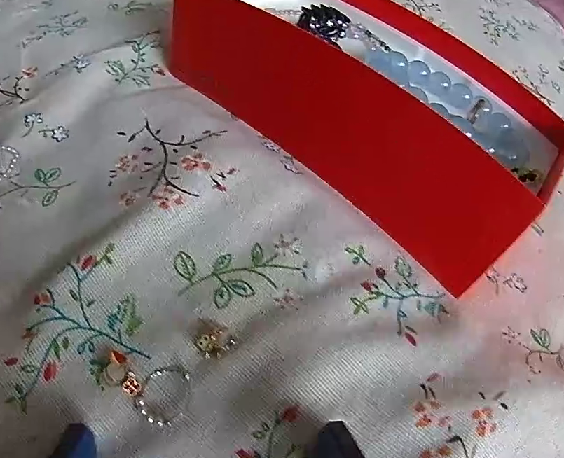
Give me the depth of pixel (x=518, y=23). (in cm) 33.6
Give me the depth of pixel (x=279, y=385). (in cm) 12.1
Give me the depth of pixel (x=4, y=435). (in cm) 9.0
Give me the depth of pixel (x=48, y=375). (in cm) 10.6
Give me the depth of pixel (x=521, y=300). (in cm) 16.4
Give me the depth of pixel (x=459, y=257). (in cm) 15.0
